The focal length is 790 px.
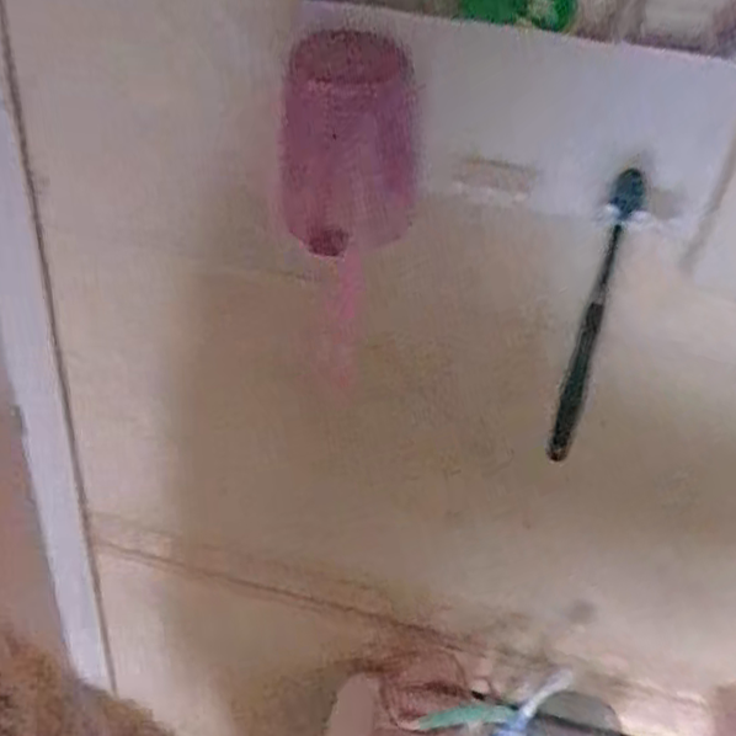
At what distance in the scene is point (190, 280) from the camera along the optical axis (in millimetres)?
588

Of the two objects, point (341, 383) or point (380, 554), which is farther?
point (380, 554)

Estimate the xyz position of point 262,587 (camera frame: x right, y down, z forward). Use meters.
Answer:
(-0.105, 0.220, 0.787)

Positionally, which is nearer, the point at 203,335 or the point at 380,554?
the point at 203,335

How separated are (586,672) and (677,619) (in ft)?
0.356

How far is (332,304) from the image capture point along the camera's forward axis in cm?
57.2

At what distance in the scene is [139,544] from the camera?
31.99 inches

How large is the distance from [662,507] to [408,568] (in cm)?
24.3

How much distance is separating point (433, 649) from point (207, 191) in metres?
0.503

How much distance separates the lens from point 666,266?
1.522 feet

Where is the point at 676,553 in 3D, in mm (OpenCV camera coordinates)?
(248, 149, 633)

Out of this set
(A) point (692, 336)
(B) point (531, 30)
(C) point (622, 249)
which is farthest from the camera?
(A) point (692, 336)

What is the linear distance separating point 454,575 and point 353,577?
3.89 inches

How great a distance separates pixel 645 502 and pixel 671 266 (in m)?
0.238

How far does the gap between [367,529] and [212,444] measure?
16.6cm

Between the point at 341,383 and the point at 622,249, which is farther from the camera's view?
the point at 341,383

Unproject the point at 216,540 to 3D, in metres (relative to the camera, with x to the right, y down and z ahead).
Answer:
(-0.151, 0.172, 0.784)

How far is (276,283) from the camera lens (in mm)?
560

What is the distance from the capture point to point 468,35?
0.375 m

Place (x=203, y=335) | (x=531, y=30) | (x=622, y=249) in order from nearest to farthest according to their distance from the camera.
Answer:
(x=531, y=30) < (x=622, y=249) < (x=203, y=335)

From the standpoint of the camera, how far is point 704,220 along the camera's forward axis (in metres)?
0.440

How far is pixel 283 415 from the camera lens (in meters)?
0.696

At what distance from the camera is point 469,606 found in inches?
28.78
